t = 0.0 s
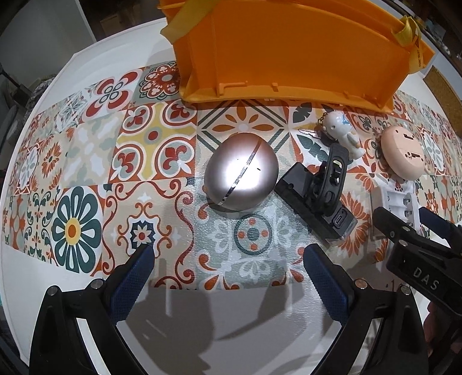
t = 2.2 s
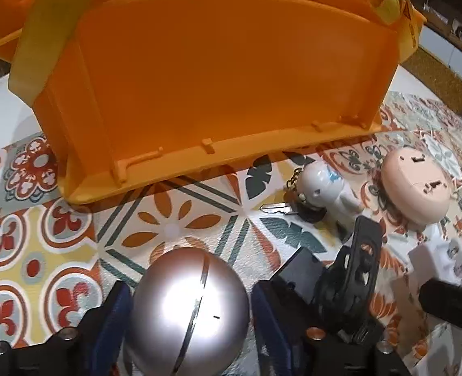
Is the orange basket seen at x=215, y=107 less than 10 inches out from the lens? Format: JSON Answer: {"result": true}
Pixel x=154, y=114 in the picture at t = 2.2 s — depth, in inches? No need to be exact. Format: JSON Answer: {"result_in": 5}
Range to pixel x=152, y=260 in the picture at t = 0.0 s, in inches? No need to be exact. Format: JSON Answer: {"result_in": 4}
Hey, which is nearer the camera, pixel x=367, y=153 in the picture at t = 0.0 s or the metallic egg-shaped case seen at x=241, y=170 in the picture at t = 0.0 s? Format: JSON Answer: {"result": "metallic egg-shaped case seen at x=241, y=170 in the picture at t = 0.0 s"}
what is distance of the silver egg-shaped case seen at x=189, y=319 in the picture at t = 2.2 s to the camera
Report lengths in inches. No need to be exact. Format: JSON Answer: {"result_in": 3}
